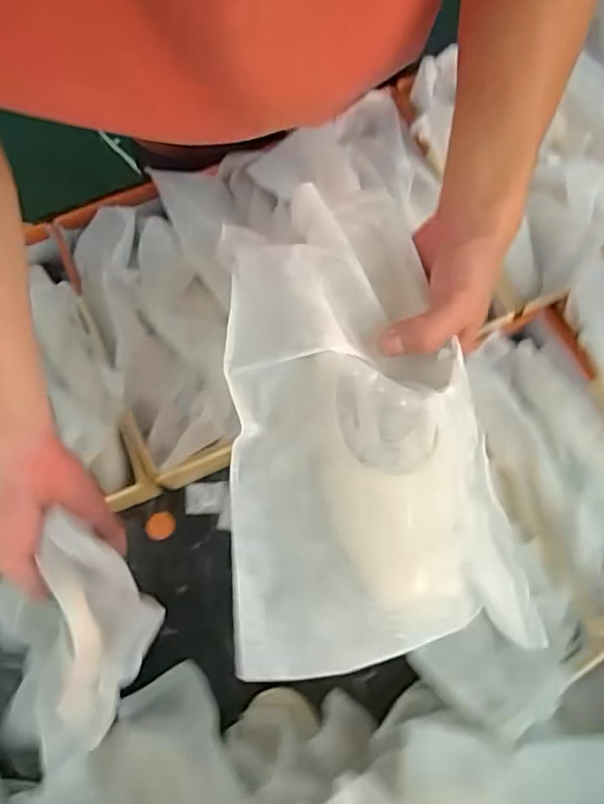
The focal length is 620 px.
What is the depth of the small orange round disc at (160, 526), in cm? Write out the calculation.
Edge pixels: (144, 526), (176, 526)
Actual size ≈ 3.1 cm
Size in the image = 176 − 144 = 32 px
Depth = focal length × actual size ÷ size in the image = 620 × 3.1 ÷ 32 = 60.1 cm
